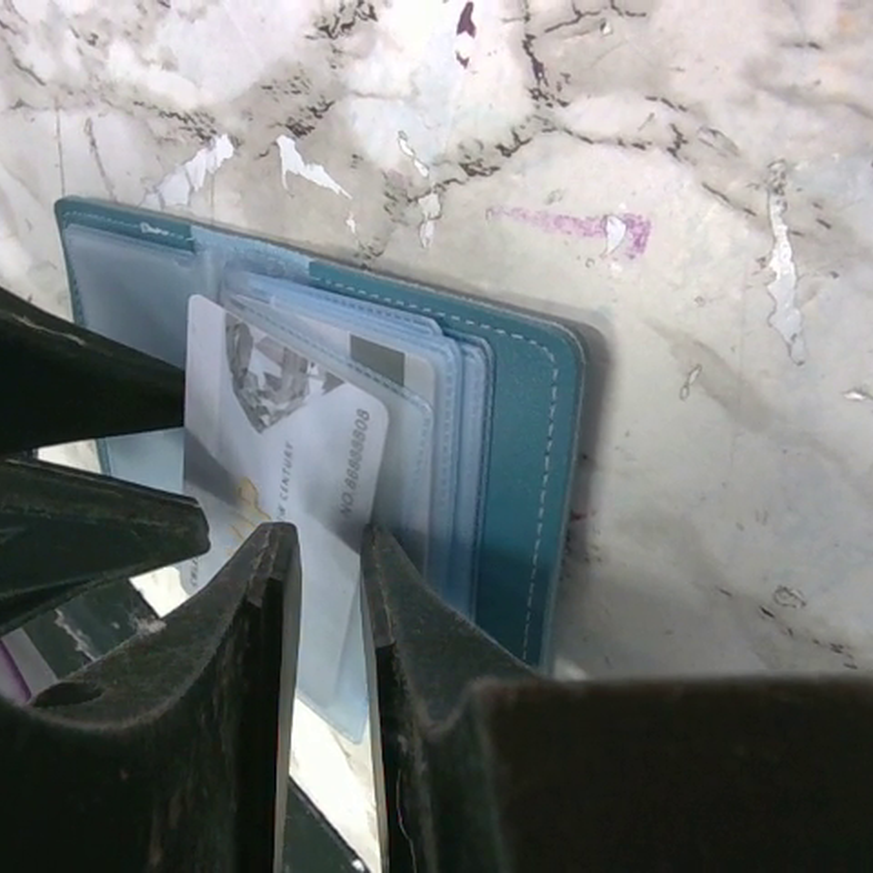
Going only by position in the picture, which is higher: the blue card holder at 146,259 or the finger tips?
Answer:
In the picture, the blue card holder at 146,259 appears higher than the finger tips.
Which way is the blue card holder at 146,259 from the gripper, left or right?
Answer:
Left, no doubt.
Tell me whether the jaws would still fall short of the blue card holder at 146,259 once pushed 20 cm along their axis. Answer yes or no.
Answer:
no
